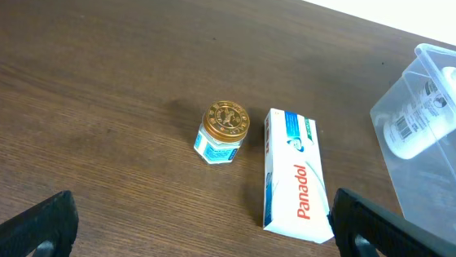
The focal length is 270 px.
Which is it in the photo: is the white Panadol box near (295, 198) to the left or to the right of the round gold-coloured disc near (226, 118)?
(a) left
(b) right
Answer: b
Down or up in the picture: which way must the round gold-coloured disc near (226, 118) go to end up at the white Panadol box near (295, 198)?
(a) down
(b) up
Answer: a
moving the gripper 5 cm forward: do the fingertips end up past the round gold-coloured disc near (226, 118)?
(a) No
(b) Yes
Answer: a
